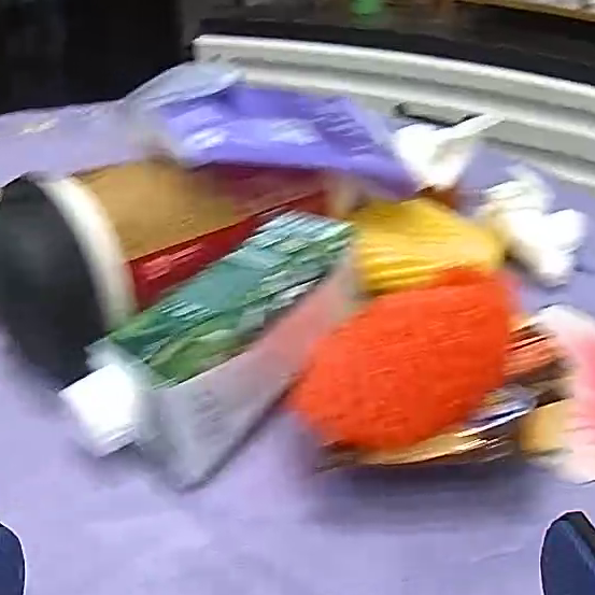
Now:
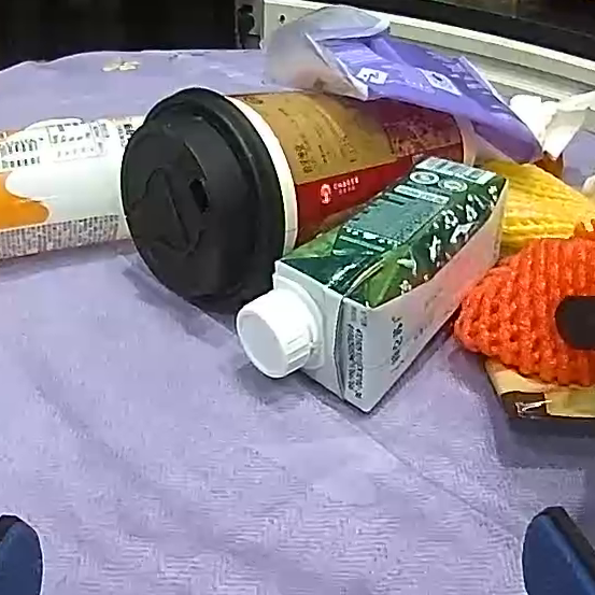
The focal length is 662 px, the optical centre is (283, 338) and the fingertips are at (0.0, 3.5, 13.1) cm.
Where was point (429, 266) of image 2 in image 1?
[252, 334]
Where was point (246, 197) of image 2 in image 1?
[81, 277]
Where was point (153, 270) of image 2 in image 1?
[22, 348]
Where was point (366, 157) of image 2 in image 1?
[205, 223]
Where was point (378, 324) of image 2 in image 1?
[180, 402]
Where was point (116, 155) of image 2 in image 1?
out of view
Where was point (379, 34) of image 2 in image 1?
[233, 87]
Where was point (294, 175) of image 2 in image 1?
[124, 252]
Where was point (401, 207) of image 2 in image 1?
[232, 273]
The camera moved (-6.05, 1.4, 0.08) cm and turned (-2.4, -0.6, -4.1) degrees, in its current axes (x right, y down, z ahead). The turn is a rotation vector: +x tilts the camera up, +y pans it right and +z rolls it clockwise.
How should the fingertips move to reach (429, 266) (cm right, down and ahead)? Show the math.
Same point in image 1: (252, 334)
Lens distortion: small
Corrected for the turn = (252, 334) rotated by (2.4, 0.6, 4.1) degrees = (260, 304)
Shift in x = 260 - 429 = -169 px
Pixels from centre = 260 - 283 = -23 px
Depth = (focal length * move right - pixels from centre * move ahead) / shift = (662 * (-6.05) - (-23) * 0.08) / (-169) = (-4005.1 - (-1.84)) / (-169) = -4003.26 / (-169) = 23.7 cm
Right of the camera: about 5.4 cm
Down from the camera: about -2.6 cm
Offset = (right, down, depth) - fingertips = (5.4, -2.6, 23.7) - (0.0, 3.5, 13.1) = (5.4, -6.1, 10.6) cm
Would closing now pinch that exact spot? no
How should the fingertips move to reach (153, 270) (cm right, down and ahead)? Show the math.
Same point in image 1: (22, 348)
Lens distortion: too large to triangulate
Estimated depth: about 27.8 cm
Right of the camera = (x - centre x) * depth / focal length = (153 - 283) * 27.8 / 662 = -5.5 cm
Down from the camera = (y - centre y) * depth / focal length = (270 - 338) * 27.8 / 662 = -2.9 cm
Offset = (right, down, depth) - fingertips = (-5.5, -2.9, 27.8) - (0.0, 3.5, 13.1) = (-5.5, -6.4, 14.7) cm
Would closing now pinch that exact spot? no
